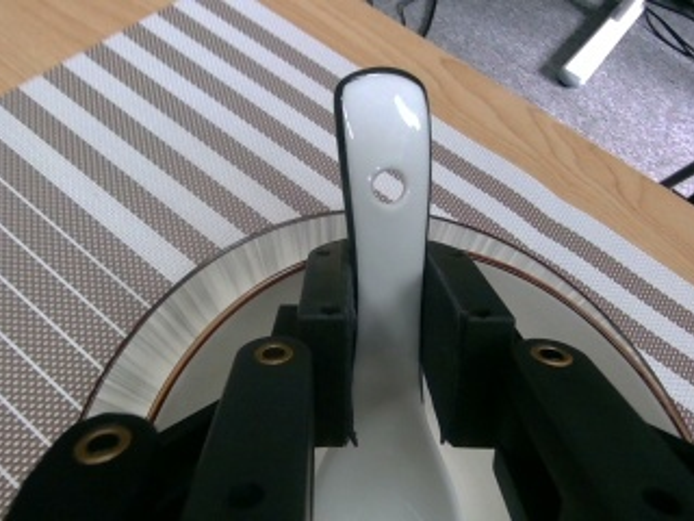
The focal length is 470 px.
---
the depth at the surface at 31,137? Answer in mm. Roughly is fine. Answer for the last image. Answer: 195 millimetres.
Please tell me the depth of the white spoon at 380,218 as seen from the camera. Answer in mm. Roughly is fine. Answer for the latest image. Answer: 87 millimetres.
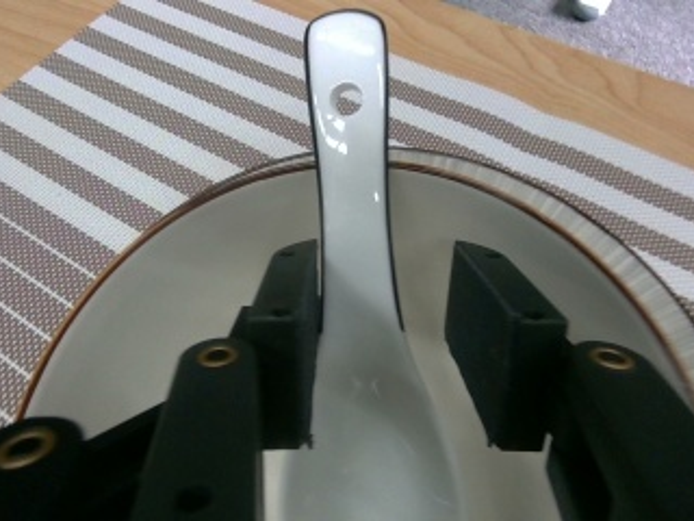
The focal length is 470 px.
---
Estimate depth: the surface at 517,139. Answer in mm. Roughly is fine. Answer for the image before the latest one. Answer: 244 millimetres.
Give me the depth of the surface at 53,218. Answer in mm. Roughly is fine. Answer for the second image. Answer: 184 millimetres.
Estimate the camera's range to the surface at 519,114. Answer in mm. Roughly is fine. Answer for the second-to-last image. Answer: 254 millimetres.
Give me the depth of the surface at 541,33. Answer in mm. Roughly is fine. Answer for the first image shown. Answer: 1355 millimetres.
